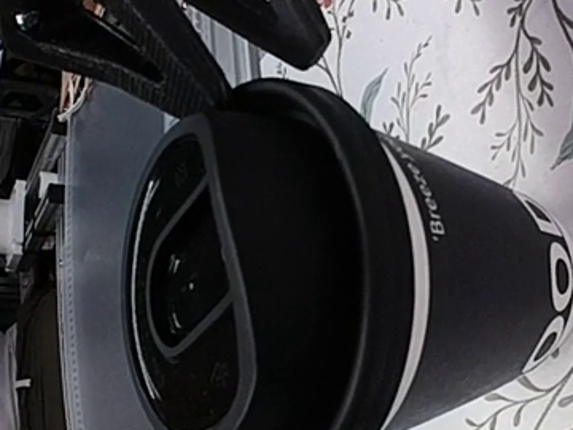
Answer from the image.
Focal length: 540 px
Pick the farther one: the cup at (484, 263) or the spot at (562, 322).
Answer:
The spot at (562, 322) is farther.
